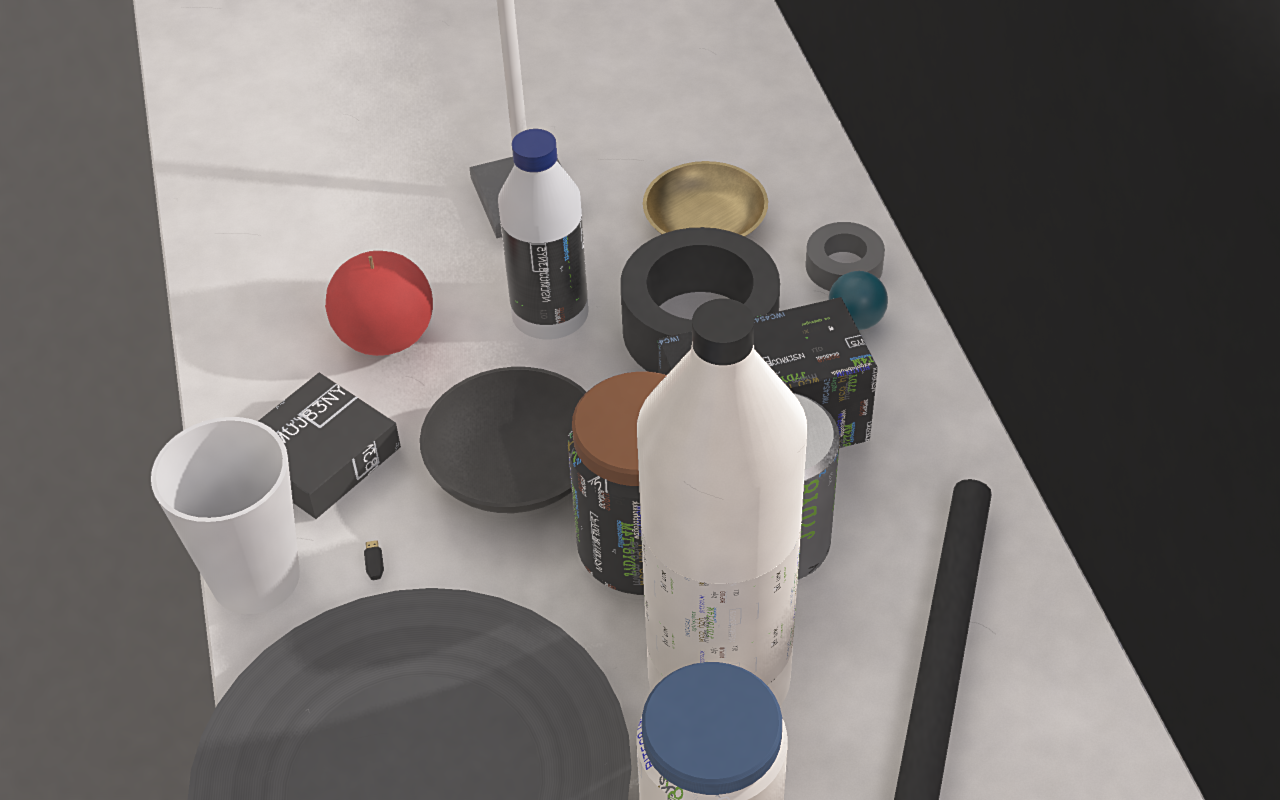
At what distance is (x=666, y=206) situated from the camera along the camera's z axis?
1348mm

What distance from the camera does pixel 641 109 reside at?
143.7 centimetres

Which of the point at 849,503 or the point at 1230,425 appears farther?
the point at 1230,425

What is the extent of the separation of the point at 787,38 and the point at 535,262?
1.350 feet

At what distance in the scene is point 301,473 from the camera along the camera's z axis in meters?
1.152

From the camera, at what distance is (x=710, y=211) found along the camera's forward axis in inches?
52.99

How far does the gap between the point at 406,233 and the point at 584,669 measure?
43.8 centimetres

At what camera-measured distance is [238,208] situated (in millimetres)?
1370

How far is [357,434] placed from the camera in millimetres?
1173

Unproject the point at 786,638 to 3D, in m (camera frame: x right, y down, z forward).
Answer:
(0.085, 0.138, 1.004)

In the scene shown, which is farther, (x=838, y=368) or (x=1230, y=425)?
(x=1230, y=425)

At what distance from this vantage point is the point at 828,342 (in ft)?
3.776

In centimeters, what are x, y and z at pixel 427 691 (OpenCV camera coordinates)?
(-13.0, 17.9, 106.4)

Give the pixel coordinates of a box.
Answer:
(329,441)

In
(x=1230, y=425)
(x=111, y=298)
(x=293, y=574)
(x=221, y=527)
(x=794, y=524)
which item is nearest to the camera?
(x=794, y=524)

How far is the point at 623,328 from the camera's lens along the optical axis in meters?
1.252

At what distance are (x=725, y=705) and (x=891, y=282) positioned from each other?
1.533 ft

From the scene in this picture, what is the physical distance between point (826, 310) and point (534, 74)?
429 mm
